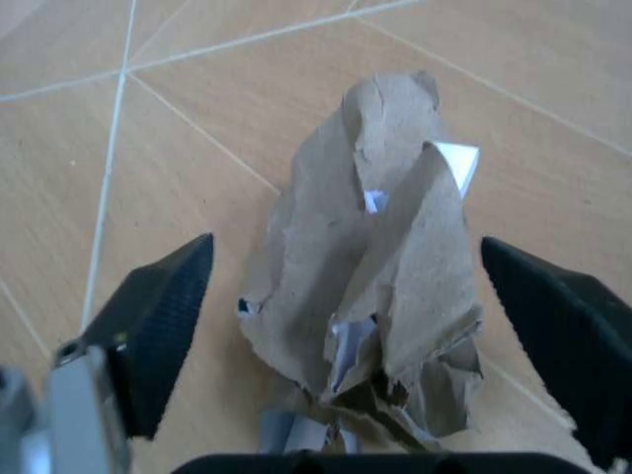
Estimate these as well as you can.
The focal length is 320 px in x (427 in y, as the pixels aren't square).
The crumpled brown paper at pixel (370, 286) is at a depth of 9.4 centimeters.
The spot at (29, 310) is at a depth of 21.0 centimeters.
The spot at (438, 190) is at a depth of 9.4 centimeters.
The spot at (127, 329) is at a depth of 7.3 centimeters.
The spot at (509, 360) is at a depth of 17.2 centimeters.
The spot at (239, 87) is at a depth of 26.2 centimeters.
